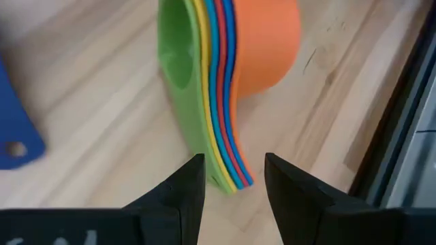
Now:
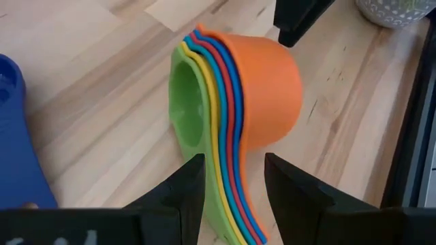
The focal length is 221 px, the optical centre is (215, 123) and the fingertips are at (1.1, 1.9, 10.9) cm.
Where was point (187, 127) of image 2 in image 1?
[176, 69]
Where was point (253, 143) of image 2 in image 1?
[245, 87]
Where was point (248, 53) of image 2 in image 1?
out of view
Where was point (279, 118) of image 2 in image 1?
[274, 61]
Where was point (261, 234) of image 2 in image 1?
[249, 176]
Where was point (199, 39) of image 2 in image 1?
out of view
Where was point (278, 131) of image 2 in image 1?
[272, 74]
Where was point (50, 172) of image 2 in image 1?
[35, 112]
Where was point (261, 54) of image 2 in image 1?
out of view
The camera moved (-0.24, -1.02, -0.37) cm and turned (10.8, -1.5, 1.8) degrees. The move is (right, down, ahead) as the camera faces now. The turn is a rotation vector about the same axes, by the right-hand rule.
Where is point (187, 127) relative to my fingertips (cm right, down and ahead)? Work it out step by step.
In image 1: (176, 69)
Lens distortion: small
Corrected for the turn = (176, 69) rotated by (-10.8, 1.5, -1.8) degrees = (182, 113)
Parallax in y = 113 - 127 = -14 px
Pixels from centre = 113 - 123 = -10 px
Depth = (focal length × move down - pixels from centre × move ahead) / parallax = (221 × (-1.02) - (-10) × (-0.37)) / (-14) = (-225.42 - 3.7) / (-14) = -229.12 / (-14) = 16.4 cm
Right of the camera = (x - centre x) × depth / focal length = (187 - 215) × 16.4 / 221 = -2.1 cm
Down from the camera = (y - centre y) × depth / focal length = (127 - 123) × 16.4 / 221 = 0.3 cm
From the fingertips = (right, down, depth) - fingertips = (-2.1, 0.3, 16.4) - (1.1, 1.9, 10.9) = (-3.2, -1.6, 5.5) cm
Between the fingers? no
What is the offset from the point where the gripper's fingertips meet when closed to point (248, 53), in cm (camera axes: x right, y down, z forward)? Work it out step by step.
In image 1: out of view, so can't triangulate
Depth ≈ 12.2 cm
Right of the camera = (x - centre x) × depth / focal length = (248 - 215) × 12.2 / 221 = 1.8 cm
Down from the camera = (y - centre y) × depth / focal length = (53 - 123) × 12.2 / 221 = -3.9 cm
From the fingertips = (right, down, depth) - fingertips = (1.8, -3.9, 12.2) - (1.1, 1.9, 10.9) = (0.7, -5.8, 1.3) cm
Between the fingers? no
